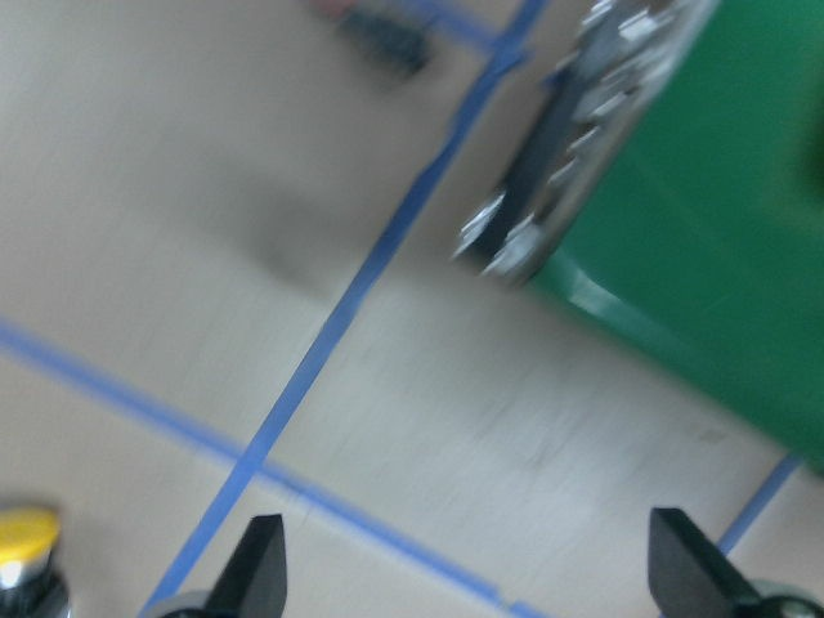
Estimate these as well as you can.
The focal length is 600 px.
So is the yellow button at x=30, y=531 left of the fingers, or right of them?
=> left
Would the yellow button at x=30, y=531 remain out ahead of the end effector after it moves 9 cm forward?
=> yes
